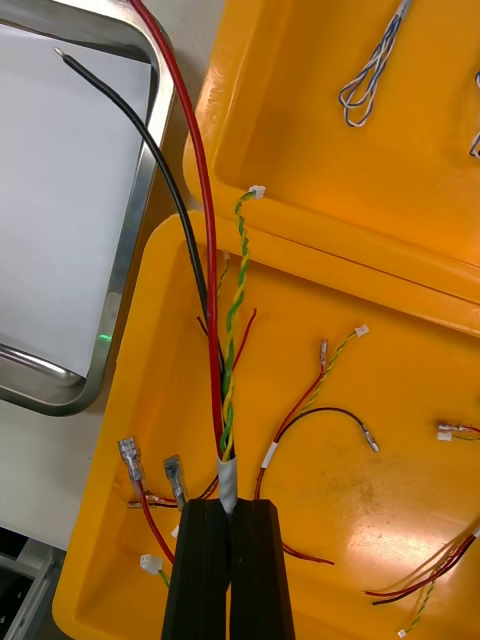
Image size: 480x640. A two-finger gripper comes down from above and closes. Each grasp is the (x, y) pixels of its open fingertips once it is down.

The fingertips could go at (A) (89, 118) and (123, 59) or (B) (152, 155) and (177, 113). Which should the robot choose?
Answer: A

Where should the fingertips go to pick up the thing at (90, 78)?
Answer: [[93, 109], [117, 67]]

